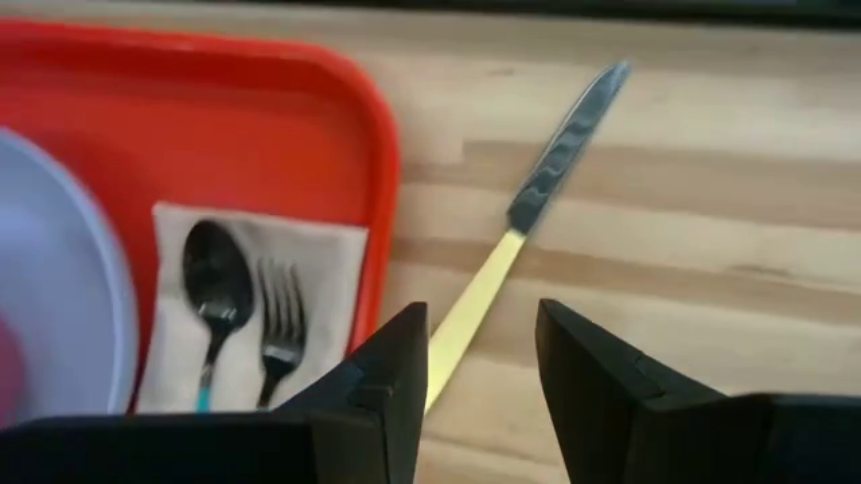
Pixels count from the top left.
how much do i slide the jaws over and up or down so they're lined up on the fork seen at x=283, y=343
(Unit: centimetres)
left by 9.3 centimetres, down by 7.4 centimetres

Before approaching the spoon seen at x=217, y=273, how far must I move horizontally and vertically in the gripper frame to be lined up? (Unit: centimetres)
left by 12.5 centimetres, down by 3.7 centimetres

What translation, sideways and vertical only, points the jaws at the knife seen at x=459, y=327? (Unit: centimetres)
left by 0.0 centimetres, down by 6.4 centimetres

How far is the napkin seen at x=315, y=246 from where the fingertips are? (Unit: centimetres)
13.5 centimetres

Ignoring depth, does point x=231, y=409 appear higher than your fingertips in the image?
no

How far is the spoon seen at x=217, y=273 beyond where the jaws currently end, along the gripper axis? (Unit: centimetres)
10.8 centimetres

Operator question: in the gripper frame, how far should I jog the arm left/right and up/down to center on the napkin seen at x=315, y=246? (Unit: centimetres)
left by 7.4 centimetres, down by 2.4 centimetres

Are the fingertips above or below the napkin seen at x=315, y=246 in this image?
below

